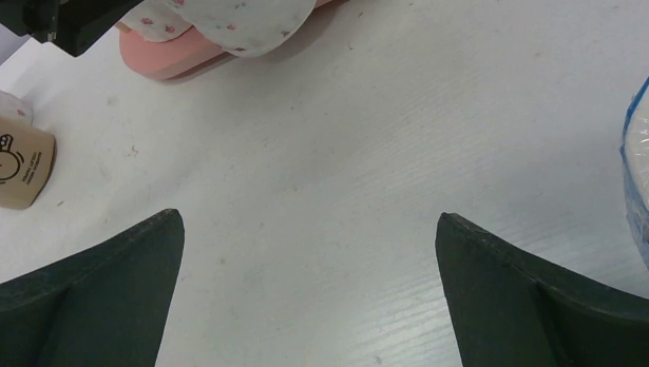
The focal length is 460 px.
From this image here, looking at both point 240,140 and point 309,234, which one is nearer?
point 309,234

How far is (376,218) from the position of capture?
0.29m

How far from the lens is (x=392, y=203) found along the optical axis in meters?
0.29

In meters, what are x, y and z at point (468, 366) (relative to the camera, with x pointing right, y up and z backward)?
(0.038, -0.048, -0.123)

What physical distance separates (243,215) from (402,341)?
15.7 cm

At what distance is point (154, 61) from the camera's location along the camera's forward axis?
443mm

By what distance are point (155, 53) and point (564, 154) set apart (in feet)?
1.23

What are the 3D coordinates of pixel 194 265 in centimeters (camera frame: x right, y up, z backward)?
(-10.4, -6.5, -36.9)

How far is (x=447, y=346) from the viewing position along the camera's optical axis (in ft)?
0.82

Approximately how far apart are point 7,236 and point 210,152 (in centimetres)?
34.3

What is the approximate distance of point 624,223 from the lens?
0.730 feet

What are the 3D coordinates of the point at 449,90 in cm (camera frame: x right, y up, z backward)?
(8.0, 6.0, -29.5)

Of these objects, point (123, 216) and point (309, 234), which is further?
point (123, 216)

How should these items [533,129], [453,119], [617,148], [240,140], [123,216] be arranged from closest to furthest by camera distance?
[617,148] → [533,129] → [453,119] → [240,140] → [123,216]

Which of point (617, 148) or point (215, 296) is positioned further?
point (215, 296)

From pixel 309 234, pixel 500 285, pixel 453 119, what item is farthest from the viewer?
pixel 309 234

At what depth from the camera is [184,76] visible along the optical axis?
0.46m

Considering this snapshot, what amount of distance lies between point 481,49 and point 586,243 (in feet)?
0.44

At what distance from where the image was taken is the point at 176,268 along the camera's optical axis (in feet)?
0.47

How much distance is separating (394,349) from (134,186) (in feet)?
1.00

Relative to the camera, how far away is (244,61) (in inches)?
16.29

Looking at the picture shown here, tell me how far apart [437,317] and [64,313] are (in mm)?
214

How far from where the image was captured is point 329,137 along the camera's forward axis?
0.34 metres
